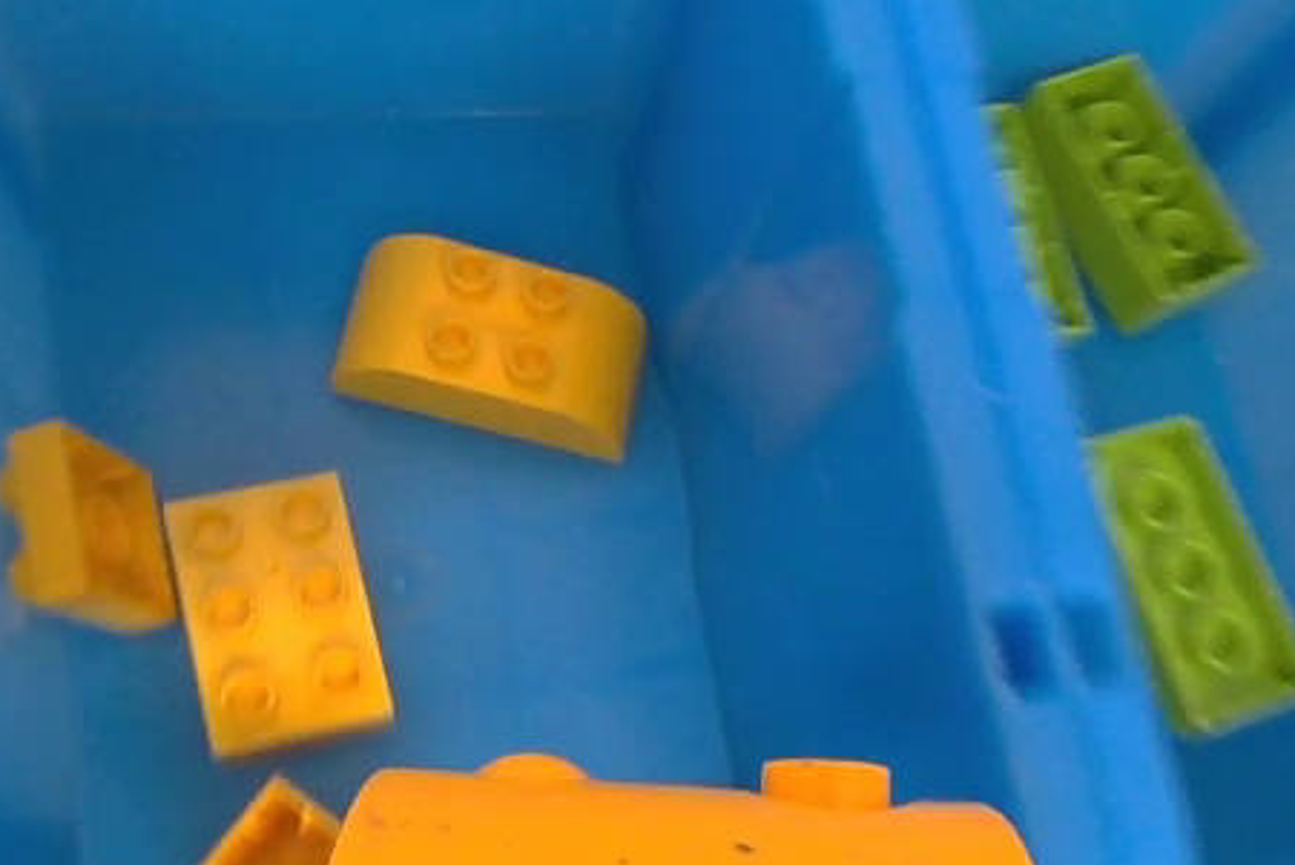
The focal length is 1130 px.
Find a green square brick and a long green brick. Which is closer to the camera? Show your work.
Green square brick: at (1152, 228), depth ≈ 27.6 cm
Long green brick: at (1230, 650), depth ≈ 23.4 cm
Depths: 23.4 < 27.6
Closer: long green brick
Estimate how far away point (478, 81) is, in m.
0.25
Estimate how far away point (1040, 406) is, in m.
0.15
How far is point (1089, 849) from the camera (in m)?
0.13
